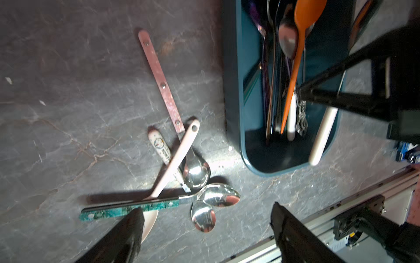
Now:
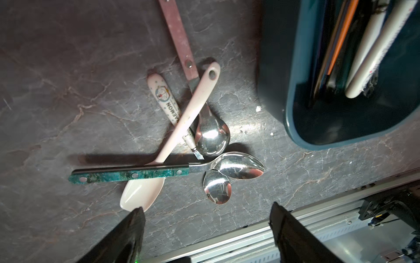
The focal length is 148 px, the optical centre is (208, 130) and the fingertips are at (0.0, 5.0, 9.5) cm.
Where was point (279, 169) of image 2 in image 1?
[254, 196]
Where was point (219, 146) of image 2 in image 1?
[203, 180]
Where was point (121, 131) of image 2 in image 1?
[125, 173]
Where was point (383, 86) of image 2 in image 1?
[312, 128]
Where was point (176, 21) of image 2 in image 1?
[169, 98]
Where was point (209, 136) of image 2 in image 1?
[194, 172]
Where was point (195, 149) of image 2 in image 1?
[184, 183]
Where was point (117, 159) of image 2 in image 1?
[118, 197]
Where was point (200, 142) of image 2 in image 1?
[187, 177]
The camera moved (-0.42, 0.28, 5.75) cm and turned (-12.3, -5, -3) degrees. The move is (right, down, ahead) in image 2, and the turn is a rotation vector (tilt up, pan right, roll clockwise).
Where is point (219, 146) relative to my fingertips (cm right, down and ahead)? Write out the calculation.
In image 1: (203, 180)
Lens distortion: small
With the camera's turn undone = (203, 180) rotated by (12.3, 5, 3) degrees = (214, 147)
Shift in x = 214 − 219 = -5 px, too small to triangulate
Estimated depth ≈ 18.0 cm
Right of the camera = (x − centre x) × depth ÷ focal length = (219 − 208) × 18.0 ÷ 148 = 1.3 cm
Down from the camera = (y − centre y) × depth ÷ focal length = (146 − 130) × 18.0 ÷ 148 = 1.9 cm
From the fingertips = (right, down, depth) − fingertips = (1.3, 1.9, 18.0) − (0.0, 5.0, 9.5) = (1.3, -3.1, 8.5) cm
Is that point where the fingertips would close? no
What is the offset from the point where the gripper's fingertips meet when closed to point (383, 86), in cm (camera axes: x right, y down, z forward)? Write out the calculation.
In image 1: (312, 128)
Lens distortion: small
With the camera's turn undone = (312, 128) rotated by (12.3, 5, 3) degrees = (336, 101)
Shift in x = 336 − 383 = -47 px
Pixels from centre = 336 − 208 = 128 px
Depth = (focal length × move right − pixels from centre × move ahead) ÷ shift = (148 × (-0.42) − 128 × 5.75) ÷ (-47) = (-62.16 − 736) ÷ (-47) = -798.16 ÷ (-47) = 17.0 cm
Right of the camera ≈ 20.2 cm
Down from the camera ≈ -4.7 cm
From the fingertips = (right, down, depth) − fingertips = (20.2, -4.7, 17.0) − (0.0, 5.0, 9.5) = (20.2, -9.7, 7.5) cm
Is that point where the fingertips would close? no
